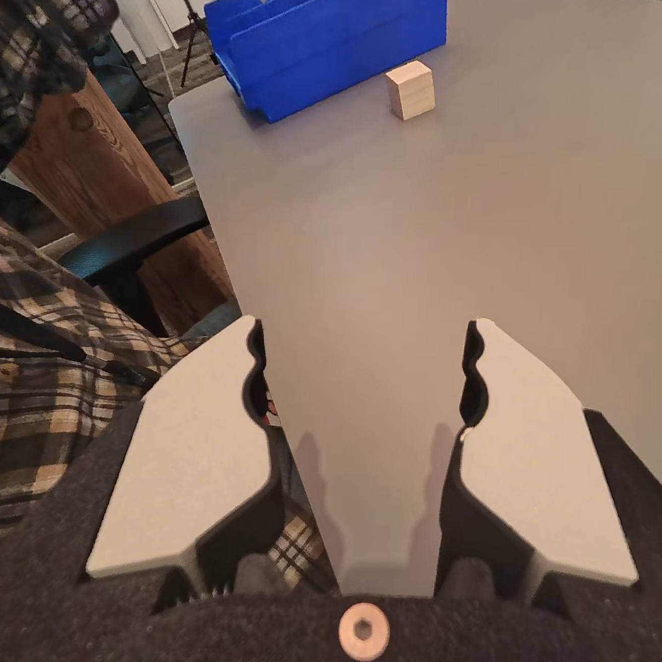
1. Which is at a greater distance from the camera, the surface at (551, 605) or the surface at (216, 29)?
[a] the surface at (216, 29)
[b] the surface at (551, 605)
a
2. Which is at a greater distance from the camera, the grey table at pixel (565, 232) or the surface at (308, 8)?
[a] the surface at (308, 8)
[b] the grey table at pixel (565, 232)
a
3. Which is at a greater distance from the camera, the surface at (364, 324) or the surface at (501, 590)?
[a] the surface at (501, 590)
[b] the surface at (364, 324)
b
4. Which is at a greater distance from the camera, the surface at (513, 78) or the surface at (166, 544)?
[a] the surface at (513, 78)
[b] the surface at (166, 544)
a
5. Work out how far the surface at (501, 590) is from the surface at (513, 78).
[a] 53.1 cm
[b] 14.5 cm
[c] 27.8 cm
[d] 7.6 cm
a
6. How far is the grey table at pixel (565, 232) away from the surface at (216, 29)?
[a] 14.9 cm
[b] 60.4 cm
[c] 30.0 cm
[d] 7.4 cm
b
